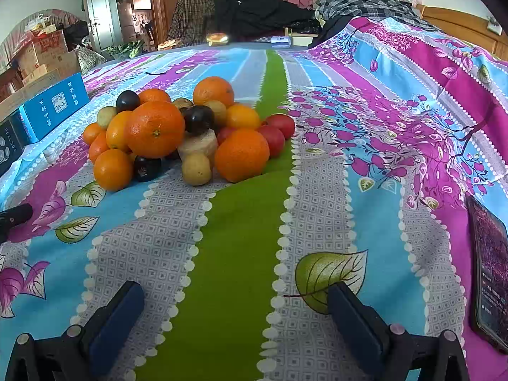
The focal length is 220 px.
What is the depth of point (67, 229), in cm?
12.2
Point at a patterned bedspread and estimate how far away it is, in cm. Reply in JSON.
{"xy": [408, 118], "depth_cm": 25.9}
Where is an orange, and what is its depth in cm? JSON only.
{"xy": [242, 155], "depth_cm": 14.3}
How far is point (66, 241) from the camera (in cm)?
11.7
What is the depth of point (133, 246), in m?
0.115
